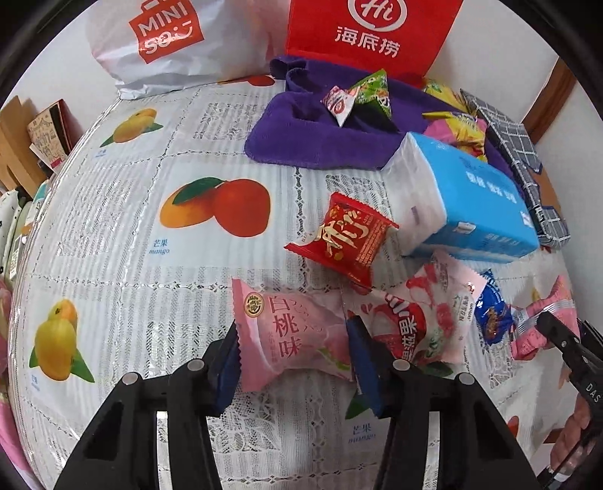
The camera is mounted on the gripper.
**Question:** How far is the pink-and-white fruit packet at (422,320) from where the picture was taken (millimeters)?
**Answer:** 113mm

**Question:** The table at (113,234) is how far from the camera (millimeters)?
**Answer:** 134mm

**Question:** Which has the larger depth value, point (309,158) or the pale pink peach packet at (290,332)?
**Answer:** point (309,158)

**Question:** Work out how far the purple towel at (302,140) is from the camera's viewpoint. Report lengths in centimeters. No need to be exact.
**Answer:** 16cm

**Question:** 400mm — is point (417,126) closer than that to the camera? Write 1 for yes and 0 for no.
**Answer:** 1

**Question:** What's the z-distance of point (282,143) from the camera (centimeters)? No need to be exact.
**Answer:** 17cm

